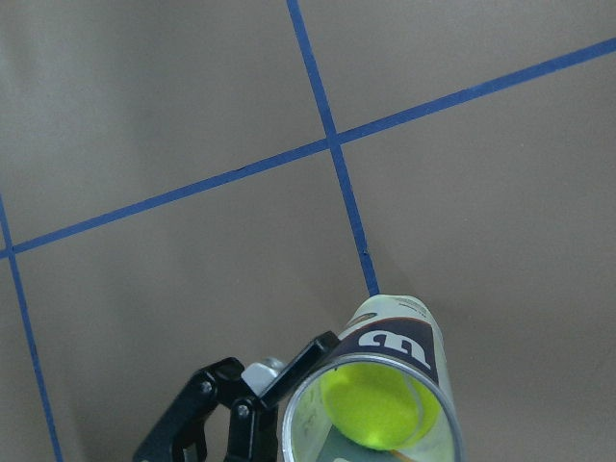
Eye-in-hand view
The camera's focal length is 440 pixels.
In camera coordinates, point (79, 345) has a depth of 488 mm.
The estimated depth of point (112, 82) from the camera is 464 mm.
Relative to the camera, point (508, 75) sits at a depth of 356 mm.
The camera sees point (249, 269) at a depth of 426 mm.
